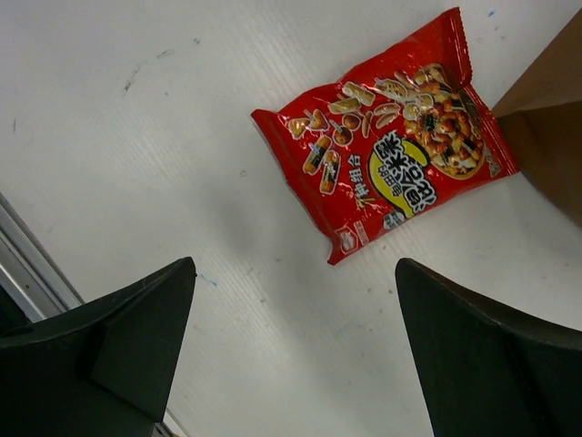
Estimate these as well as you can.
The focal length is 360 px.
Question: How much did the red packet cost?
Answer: Can't tell from the photo.

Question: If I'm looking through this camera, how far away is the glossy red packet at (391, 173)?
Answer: About 22.6 cm

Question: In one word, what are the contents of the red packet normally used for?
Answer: Eating

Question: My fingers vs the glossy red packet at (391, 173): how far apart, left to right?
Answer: Right by 6.0 cm

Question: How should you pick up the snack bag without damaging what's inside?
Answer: Grip it gently, ideally by a sealed edge, so the contents aren't crushed.

